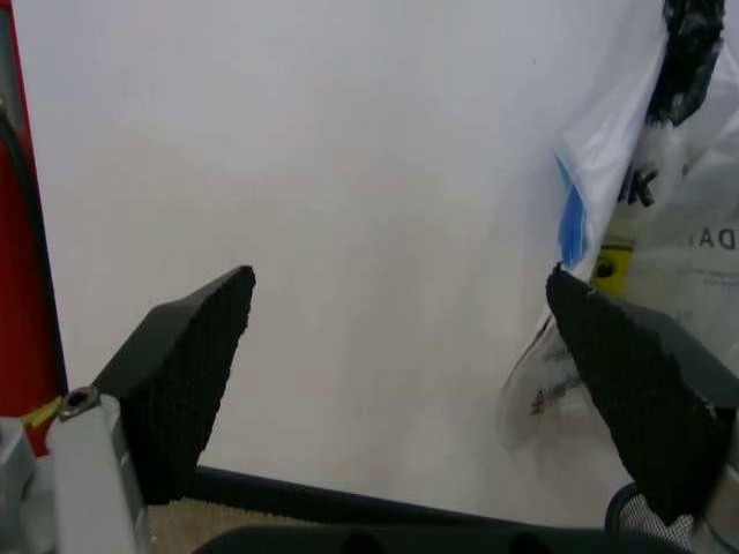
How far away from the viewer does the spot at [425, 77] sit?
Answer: 454 mm.
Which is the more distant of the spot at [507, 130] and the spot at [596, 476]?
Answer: The spot at [596, 476].
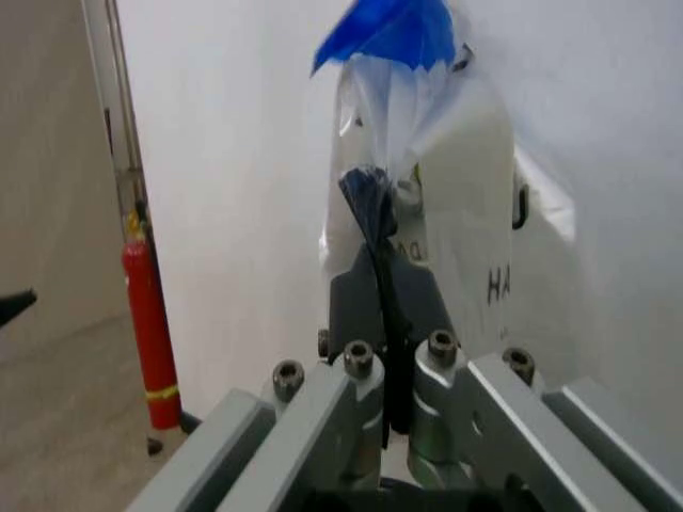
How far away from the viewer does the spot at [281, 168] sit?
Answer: 610 mm.
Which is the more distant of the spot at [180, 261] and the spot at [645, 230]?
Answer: The spot at [180, 261].
